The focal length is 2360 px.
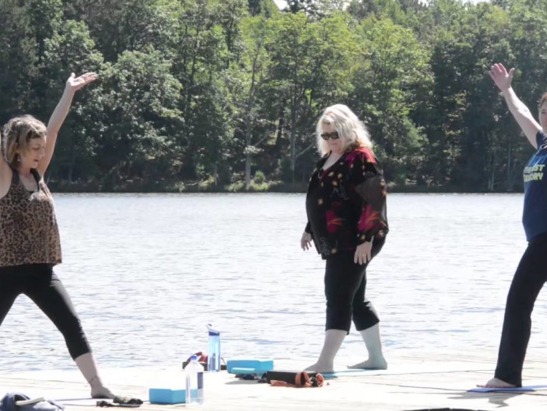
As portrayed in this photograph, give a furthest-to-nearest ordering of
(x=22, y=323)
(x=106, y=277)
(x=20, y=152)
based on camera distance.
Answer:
1. (x=106, y=277)
2. (x=22, y=323)
3. (x=20, y=152)

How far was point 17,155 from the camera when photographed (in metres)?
13.9

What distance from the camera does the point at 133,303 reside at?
37.0 m

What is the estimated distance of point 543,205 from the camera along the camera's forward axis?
46.9 ft

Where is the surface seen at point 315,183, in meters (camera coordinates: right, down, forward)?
(0.28, -0.15, 15.77)

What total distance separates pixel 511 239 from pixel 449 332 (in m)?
47.6

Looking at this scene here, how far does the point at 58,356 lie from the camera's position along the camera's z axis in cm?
2392

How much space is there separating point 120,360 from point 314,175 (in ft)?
27.2

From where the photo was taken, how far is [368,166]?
15.4 metres

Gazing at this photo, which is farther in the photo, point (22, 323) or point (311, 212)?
point (22, 323)

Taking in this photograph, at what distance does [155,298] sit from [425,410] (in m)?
26.4

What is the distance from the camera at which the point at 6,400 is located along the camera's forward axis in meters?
12.1

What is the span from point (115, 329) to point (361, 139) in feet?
46.1

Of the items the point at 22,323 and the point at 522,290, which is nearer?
the point at 522,290

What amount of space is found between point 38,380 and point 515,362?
132 inches

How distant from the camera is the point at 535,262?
563 inches

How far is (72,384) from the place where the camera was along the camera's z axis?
15.5m

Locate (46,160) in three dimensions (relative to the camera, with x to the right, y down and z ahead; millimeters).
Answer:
(-1360, -272, 14105)

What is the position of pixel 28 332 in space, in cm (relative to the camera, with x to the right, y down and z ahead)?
(-300, 155, 2877)

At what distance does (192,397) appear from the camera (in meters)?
13.6

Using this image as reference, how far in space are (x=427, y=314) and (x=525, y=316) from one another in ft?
61.5

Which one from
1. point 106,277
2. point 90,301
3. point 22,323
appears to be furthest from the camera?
point 106,277

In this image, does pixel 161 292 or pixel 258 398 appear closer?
pixel 258 398
